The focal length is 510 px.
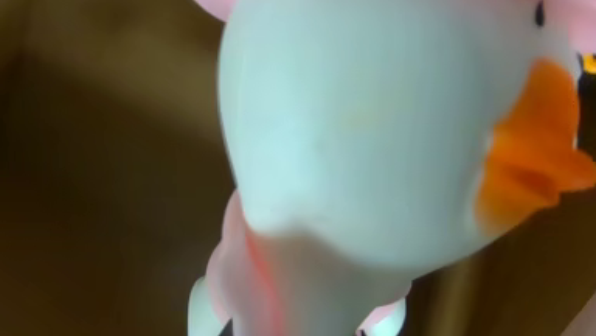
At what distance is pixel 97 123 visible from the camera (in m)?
0.20

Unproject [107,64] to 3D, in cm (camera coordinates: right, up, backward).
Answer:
(-7.5, 4.1, -19.5)

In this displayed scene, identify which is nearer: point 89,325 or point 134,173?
point 89,325

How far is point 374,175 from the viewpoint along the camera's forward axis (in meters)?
0.09

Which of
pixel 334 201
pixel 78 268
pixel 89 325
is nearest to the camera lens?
pixel 334 201

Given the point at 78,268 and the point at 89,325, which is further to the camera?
the point at 78,268

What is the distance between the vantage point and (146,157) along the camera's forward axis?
0.21m

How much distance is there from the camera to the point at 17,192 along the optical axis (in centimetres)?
20.1

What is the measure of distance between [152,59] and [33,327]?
101 millimetres

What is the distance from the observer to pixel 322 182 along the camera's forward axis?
8.8 cm

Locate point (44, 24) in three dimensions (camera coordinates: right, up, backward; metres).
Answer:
(-0.100, 0.057, -0.194)

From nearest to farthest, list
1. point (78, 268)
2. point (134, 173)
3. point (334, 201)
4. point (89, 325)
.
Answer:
point (334, 201) → point (89, 325) → point (78, 268) → point (134, 173)

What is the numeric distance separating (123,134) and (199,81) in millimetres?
41

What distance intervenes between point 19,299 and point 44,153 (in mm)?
75

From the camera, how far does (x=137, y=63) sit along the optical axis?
0.633 ft

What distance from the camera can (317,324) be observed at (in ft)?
0.27

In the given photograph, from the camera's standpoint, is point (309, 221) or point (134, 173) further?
point (134, 173)

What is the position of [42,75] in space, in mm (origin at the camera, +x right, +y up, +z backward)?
(-104, 38, -202)

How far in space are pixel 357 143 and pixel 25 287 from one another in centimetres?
13.1

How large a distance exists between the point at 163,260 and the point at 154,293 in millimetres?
21

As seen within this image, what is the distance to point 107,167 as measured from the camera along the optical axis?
8.27 inches

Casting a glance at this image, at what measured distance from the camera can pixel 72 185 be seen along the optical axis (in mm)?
215
